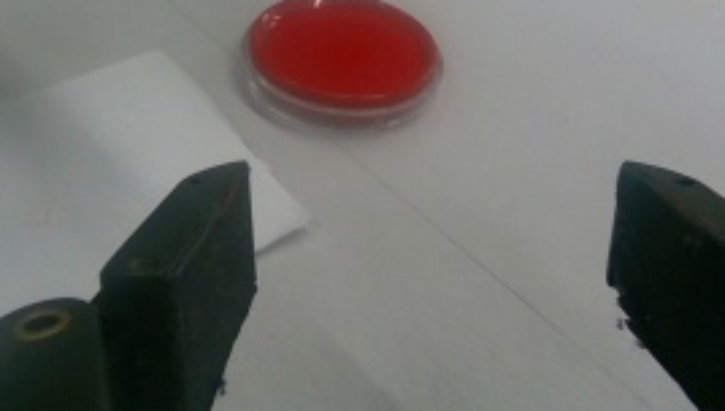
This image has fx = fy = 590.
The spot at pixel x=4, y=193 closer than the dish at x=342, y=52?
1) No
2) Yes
2
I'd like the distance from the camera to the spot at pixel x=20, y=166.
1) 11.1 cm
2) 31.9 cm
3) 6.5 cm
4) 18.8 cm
4
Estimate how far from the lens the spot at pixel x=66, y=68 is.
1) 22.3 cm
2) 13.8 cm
1
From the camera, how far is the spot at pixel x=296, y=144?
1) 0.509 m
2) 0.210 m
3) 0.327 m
2
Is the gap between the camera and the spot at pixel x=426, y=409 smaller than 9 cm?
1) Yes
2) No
2
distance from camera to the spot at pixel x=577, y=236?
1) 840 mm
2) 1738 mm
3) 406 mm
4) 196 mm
4
